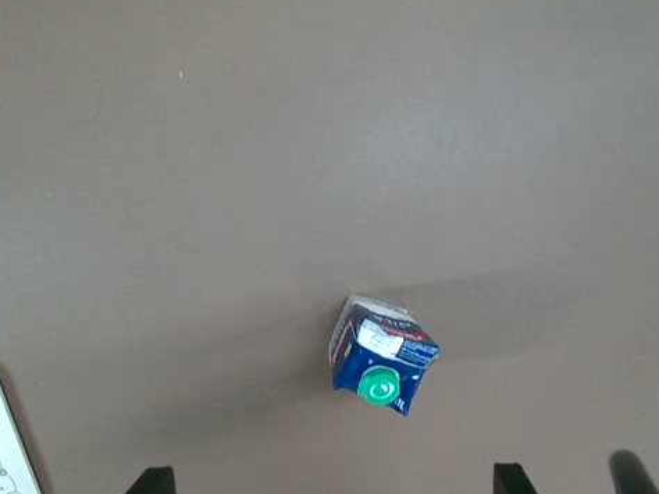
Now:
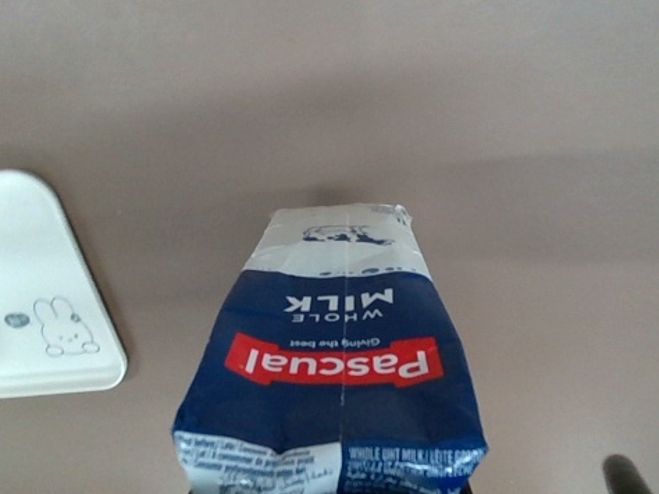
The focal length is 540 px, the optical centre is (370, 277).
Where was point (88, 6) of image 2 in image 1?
[26, 252]
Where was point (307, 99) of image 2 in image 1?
[168, 291]
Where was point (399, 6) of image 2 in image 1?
[217, 233]
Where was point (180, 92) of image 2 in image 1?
[86, 296]
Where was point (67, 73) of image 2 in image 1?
[10, 293]
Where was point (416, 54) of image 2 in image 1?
[231, 258]
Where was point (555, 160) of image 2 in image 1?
[325, 308]
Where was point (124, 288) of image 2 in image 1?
[44, 441]
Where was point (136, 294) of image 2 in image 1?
[53, 444]
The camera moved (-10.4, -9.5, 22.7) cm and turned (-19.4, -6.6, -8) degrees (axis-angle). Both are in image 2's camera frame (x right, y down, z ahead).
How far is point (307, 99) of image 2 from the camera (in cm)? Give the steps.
Same point in image 1: (168, 291)
Lens distortion: small
Corrected for the turn = (168, 291) rotated by (19.4, 6.6, 8) degrees = (240, 80)
Shift in x = 240 - 307 = -67 px
Pixels from centre = 240 - 370 = -130 px
Depth = (focal length × move right - pixels from centre × move ahead) / shift = (540 × (-10.4) - (-130) × 22.7) / (-67) = (-5616 - (-2951)) / (-67) = -2665 / (-67) = 39.8 cm
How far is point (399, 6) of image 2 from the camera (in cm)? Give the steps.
Same point in image 1: (217, 233)
Lens distortion: small
Corrected for the turn = (217, 233) rotated by (19.4, 6.6, 8) degrees = (293, 21)
Shift in x = 293 - 399 = -106 px
Pixels from centre = 293 - 370 = -77 px
Depth = (focal length × move right - pixels from centre × move ahead) / shift = (540 × (-10.4) - (-77) × 22.7) / (-106) = (-5616 - (-1747.9)) / (-106) = -3868.1 / (-106) = 36.5 cm
